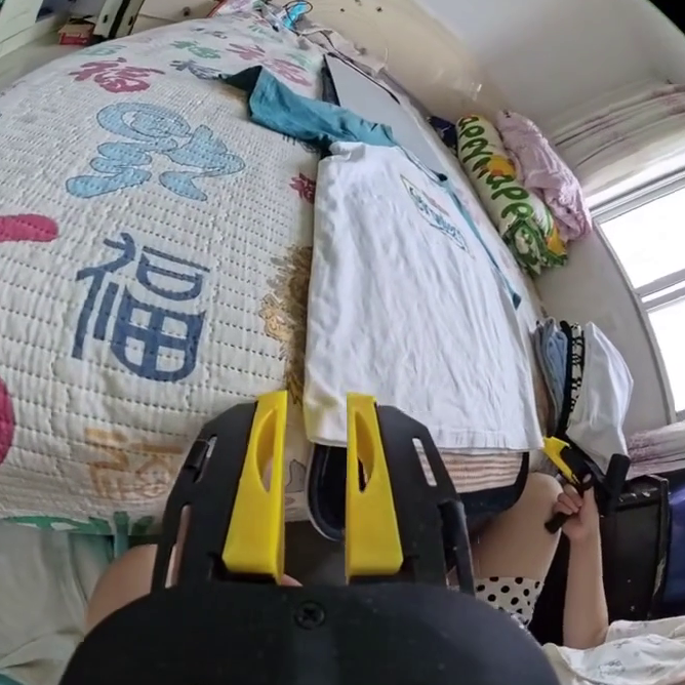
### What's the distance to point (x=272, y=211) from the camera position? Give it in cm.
35.7

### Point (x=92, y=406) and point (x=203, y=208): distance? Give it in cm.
23.6

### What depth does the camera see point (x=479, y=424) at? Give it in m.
0.470

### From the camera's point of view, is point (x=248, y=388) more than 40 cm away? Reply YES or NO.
NO

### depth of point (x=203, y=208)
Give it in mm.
285

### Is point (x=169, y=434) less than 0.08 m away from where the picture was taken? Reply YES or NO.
NO

